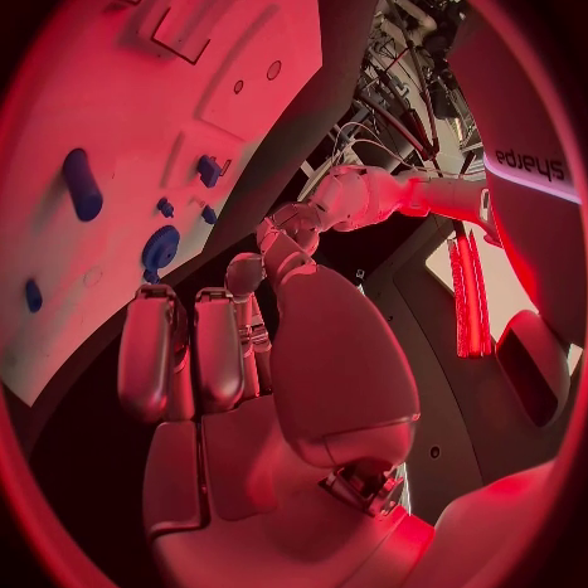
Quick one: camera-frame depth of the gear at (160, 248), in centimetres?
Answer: The gear at (160, 248) sits about 17.8 centimetres away.
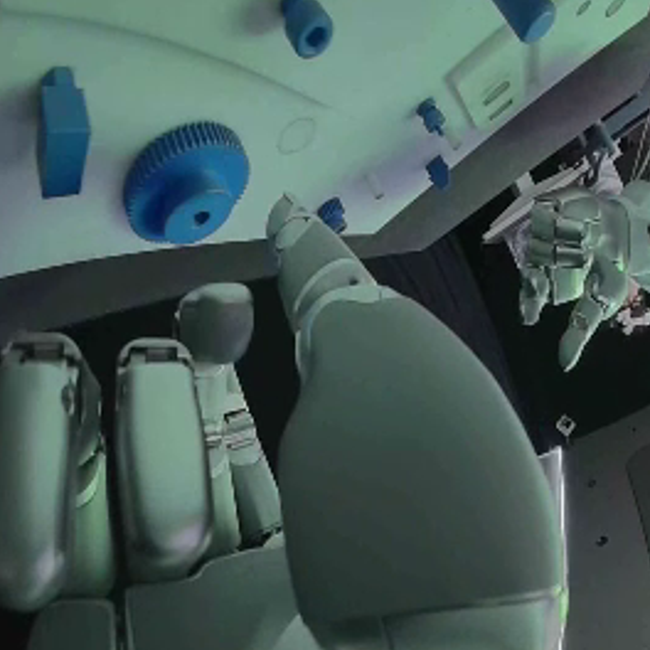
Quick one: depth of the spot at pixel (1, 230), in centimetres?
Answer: The spot at pixel (1, 230) sits about 9.0 centimetres away.
